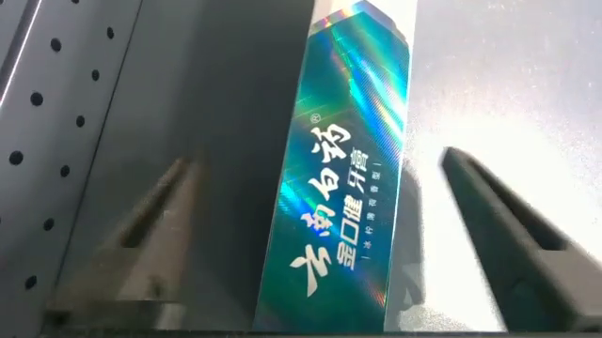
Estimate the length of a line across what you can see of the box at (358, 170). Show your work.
Real span ≈ 3.7 cm
Edge pixels: (284, 162), (400, 175)
Span in the image = √((400 - 284)² + (175 - 162)²) = 117 px
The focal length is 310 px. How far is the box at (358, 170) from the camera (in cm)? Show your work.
Distance from the camera = focal length × real span / span in the image = 310 × 3.7 / 117 = 9.8 cm
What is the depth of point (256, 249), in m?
0.144
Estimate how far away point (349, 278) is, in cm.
9.2
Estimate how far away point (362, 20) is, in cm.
10.7
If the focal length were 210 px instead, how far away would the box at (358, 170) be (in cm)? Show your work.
Distance from the camera = focal length × real span / span in the image = 210 × 3.7 / 117 = 6.6 cm
